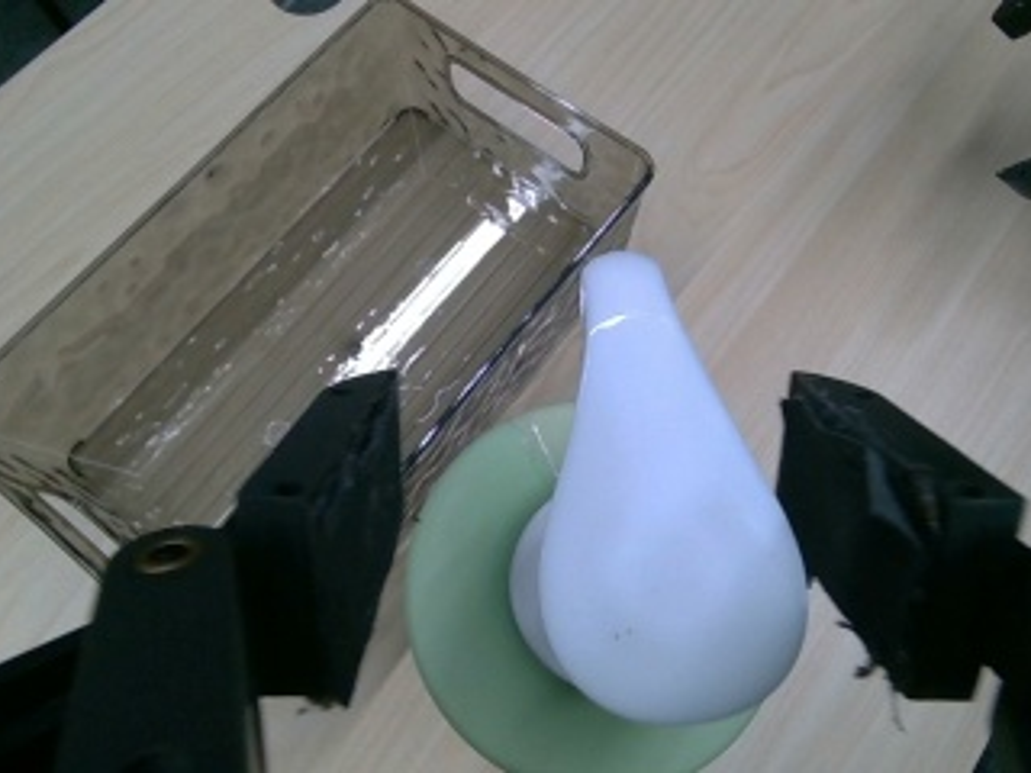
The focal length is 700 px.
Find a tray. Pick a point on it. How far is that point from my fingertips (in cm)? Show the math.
Where the fingertips would meet: at (594, 433), depth ~ 11.4 cm
Tray: at (372, 243), depth ~ 36.3 cm
Forward = object depth - fingertip depth = 36.3 - 11.4 = 24.9 cm
Right of the fingertips ~ -9.4 cm
Down from the fingertips ~ -8.2 cm
Straight-line distance = sqrt(forward**2 + right**2 + down**2) = sqrt(24.9**2 + (-9.4)**2 + (-8.2)**2) = 27.8 cm
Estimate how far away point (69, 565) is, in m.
0.316
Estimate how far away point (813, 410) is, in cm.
9.2
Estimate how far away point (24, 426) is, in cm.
29.5
